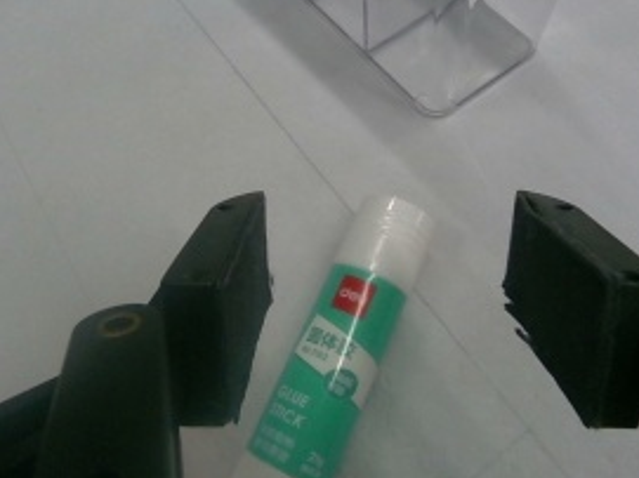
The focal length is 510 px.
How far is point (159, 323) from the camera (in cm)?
6.7
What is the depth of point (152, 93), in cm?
21.2
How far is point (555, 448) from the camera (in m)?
0.150
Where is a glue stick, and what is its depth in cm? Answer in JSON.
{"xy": [343, 337], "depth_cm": 14.1}
